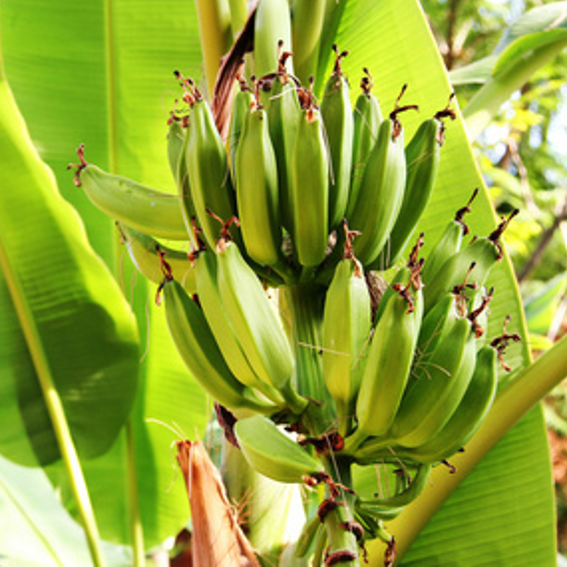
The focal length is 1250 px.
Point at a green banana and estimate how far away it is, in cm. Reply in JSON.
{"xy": [345, 335], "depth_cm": 93.5}
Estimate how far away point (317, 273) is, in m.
1.01
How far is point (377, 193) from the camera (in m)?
0.99
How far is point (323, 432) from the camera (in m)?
0.95
